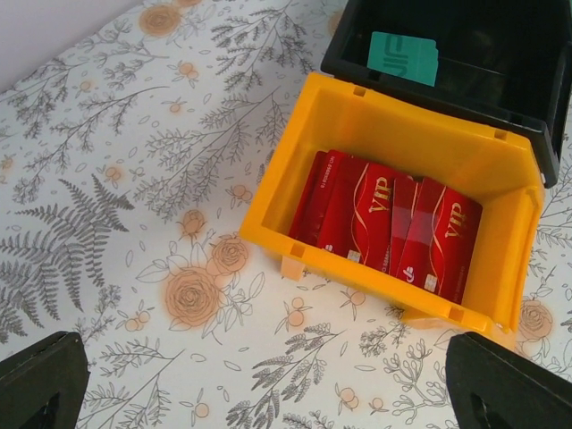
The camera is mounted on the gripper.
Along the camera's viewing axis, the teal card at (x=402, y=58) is 33 cm out.
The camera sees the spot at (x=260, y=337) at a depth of 27 cm.
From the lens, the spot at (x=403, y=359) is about 27 cm away.
